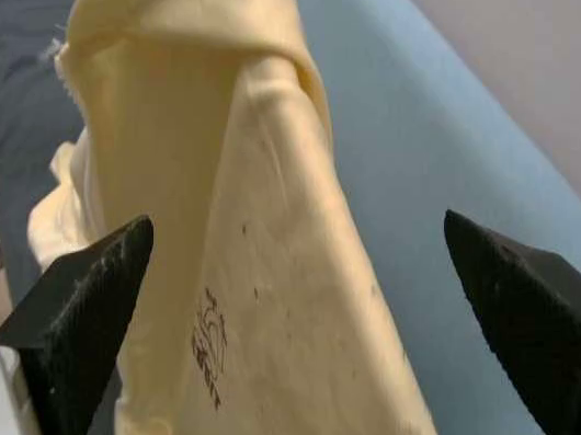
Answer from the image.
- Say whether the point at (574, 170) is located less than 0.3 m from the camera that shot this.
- no
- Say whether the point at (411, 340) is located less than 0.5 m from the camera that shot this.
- no
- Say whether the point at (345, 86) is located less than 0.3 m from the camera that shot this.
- no
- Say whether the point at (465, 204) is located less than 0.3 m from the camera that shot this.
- no
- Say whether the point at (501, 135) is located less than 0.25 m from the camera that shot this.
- no
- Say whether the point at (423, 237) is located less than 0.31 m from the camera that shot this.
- no
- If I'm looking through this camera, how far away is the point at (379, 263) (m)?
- 0.748 m
